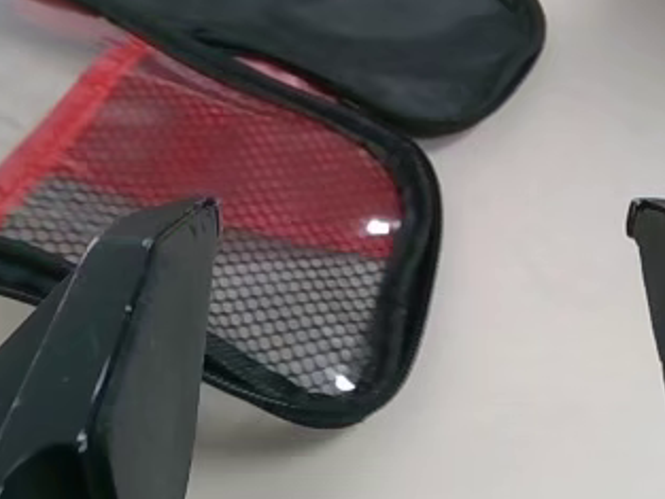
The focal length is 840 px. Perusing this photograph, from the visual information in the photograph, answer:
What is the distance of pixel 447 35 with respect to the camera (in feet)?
1.048

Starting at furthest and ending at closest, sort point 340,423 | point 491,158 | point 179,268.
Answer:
point 491,158, point 340,423, point 179,268

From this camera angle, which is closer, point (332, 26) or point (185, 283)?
point (185, 283)

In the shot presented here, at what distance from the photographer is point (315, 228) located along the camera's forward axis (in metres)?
0.235

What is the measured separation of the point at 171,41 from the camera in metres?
0.278

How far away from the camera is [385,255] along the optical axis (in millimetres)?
231

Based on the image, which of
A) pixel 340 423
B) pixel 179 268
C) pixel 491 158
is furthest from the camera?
pixel 491 158

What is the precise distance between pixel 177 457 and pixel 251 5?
0.879 feet

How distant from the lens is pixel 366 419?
0.662 ft

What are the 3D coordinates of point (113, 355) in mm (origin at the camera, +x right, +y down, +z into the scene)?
(-17, 8, 67)

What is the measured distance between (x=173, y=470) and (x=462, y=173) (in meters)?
0.216

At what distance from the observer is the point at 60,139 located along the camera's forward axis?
0.242m

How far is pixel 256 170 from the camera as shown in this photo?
9.72 inches

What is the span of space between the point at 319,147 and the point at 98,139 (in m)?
0.065

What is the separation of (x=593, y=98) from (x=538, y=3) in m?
0.048

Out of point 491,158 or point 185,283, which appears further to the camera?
point 491,158

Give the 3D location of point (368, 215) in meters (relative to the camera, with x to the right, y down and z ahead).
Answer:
(0.010, -0.010, 0.241)

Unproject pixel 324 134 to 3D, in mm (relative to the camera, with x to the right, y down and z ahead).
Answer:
(-3, -36, 261)

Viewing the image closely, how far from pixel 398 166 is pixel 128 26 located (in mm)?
105

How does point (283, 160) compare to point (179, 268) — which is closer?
point (179, 268)

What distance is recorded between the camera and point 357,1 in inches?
13.10

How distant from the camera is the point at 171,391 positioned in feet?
0.260

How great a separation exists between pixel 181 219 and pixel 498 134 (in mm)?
227
